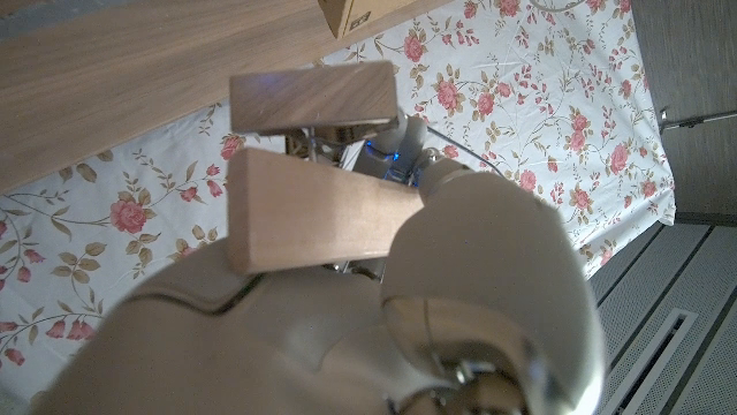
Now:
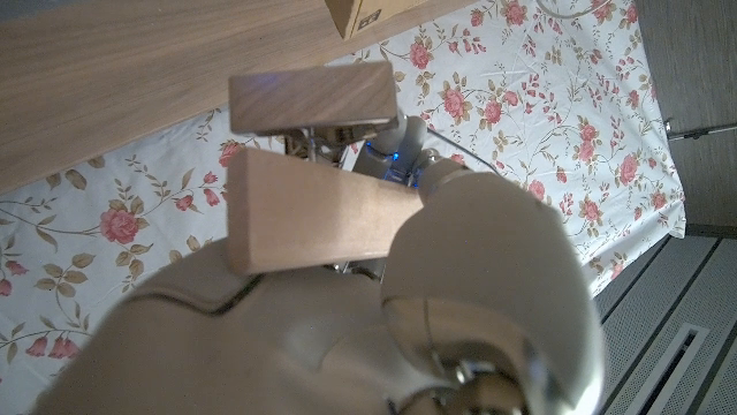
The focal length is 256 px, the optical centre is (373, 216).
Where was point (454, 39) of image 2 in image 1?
[447, 32]
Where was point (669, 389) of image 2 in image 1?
[657, 370]
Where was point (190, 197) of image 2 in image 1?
[194, 189]
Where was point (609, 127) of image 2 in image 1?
[601, 117]
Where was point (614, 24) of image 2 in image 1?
[607, 14]
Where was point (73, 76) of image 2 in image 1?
[88, 77]
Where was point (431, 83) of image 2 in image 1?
[424, 75]
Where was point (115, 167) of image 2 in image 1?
[123, 161]
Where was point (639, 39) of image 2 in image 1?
[632, 29]
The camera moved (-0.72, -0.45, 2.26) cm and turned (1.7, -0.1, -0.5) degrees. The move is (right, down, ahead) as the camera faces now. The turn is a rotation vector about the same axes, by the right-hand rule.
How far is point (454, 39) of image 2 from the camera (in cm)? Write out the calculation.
In image 1: (447, 32)
Lens distortion: small, but non-square pixels can throw off triangulation
Depth ~ 56.5 cm
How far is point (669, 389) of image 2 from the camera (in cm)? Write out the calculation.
In image 1: (657, 370)
Lens distortion: small, but non-square pixels can throw off triangulation
Depth ~ 109.2 cm
